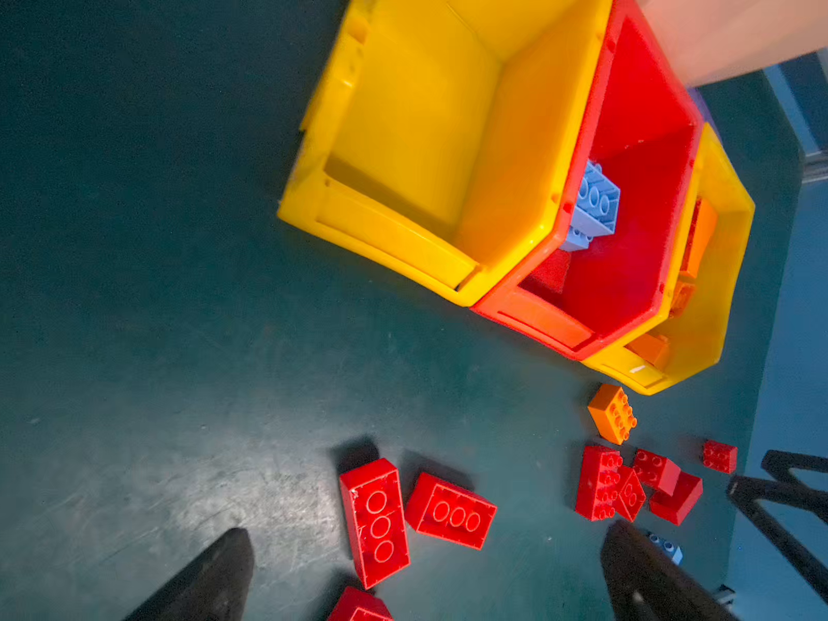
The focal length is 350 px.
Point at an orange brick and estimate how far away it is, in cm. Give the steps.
Position in the image: (611, 410)
Edge pixels: (595, 422), (629, 406)
Span in the image = √((629 - 595)² + (422 - 406)²) = 38 px
Real span ≈ 3.7 cm
Distance = focal length × real span / span in the image = 350 × 3.7 / 38 = 34.1 cm
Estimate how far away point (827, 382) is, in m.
0.543
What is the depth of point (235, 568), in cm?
8.2
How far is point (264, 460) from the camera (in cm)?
19.6
